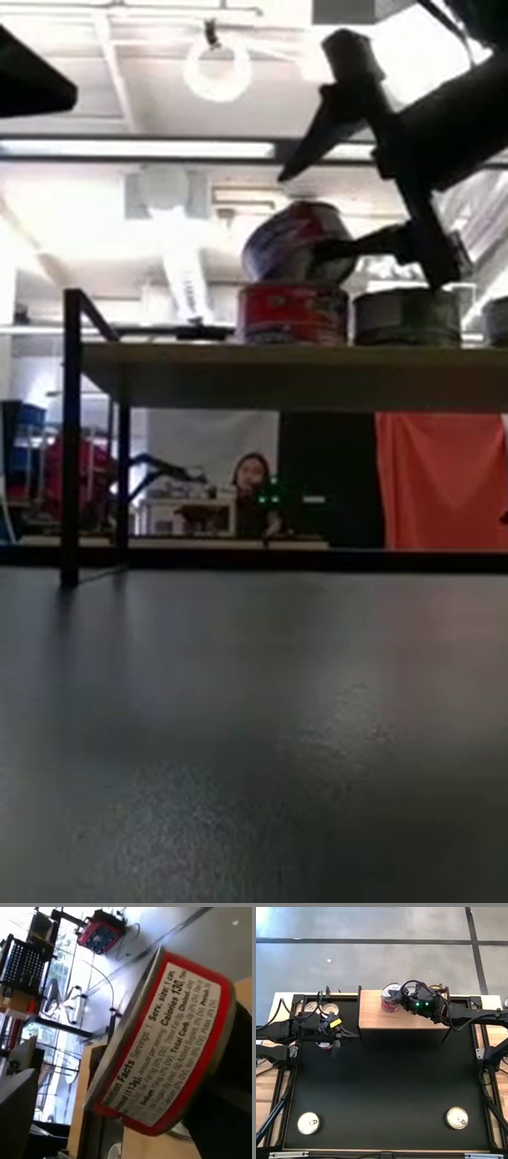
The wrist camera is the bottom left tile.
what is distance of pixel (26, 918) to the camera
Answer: 11.1 ft
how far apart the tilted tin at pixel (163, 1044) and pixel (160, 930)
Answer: 7.5 ft
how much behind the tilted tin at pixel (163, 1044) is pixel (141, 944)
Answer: 7.5 ft
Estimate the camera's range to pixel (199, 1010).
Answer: 0.3 ft
